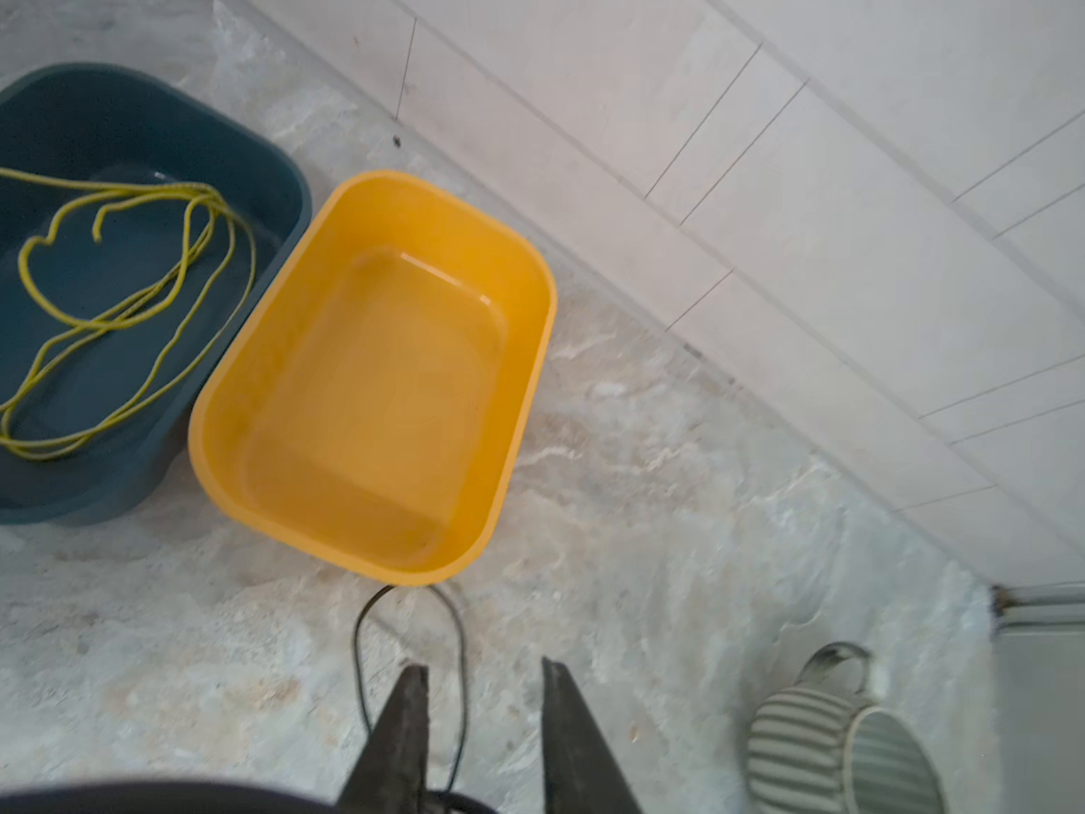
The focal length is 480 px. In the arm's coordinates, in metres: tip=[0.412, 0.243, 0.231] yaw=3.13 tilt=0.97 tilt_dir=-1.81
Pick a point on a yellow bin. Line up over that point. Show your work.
Yellow bin: pixel (361, 413)
Going straight down, the gripper lands at: (363, 688)
Gap right in the picture ≈ -0.020 m
Gap up in the picture ≈ 0.155 m
Picture right, in the arm's axes = (cos(yaw), sin(yaw)) = (cos(3.13), sin(3.13)) = (-1.000, 0.012)
Picture up, in the arm's axes = (-sin(yaw), cos(yaw)) = (-0.012, -1.000)
Move = gap right × picture right + gap up × picture up = -0.020 × (-1.000, 0.012) + 0.155 × (-0.012, -1.000) = (0.018, -0.155) m
Target = tip + move = (0.412, 0.243) + (0.018, -0.155) = (0.430, 0.088) m
Distance to move = √(0.018² + (-0.155)²) = 0.156 m
Lined up to begin with (within 0.02 m)? 0.156 ≥ 0.02, so no
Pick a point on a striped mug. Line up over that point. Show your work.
Striped mug: pixel (833, 756)
Going straight down, the gripper lands at: (363, 688)
Gap right in the picture ≈ 0.262 m
Gap up in the picture ≈ -0.036 m
Picture right, in the arm's axes = (cos(yaw), sin(yaw)) = (cos(3.13), sin(3.13)) = (-1.000, 0.012)
Picture up, in the arm's axes = (-sin(yaw), cos(yaw)) = (-0.012, -1.000)
Move = gap right × picture right + gap up × picture up = 0.262 × (-1.000, 0.012) + (-0.036) × (-0.012, -1.000) = (-0.262, 0.039) m
Target = tip + move = (0.412, 0.243) + (-0.262, 0.039) = (0.150, 0.282) m
Distance to move = √((-0.262)² + 0.039²) = 0.265 m
Lined up to begin with (within 0.02 m)? 0.265 ≥ 0.02, so no
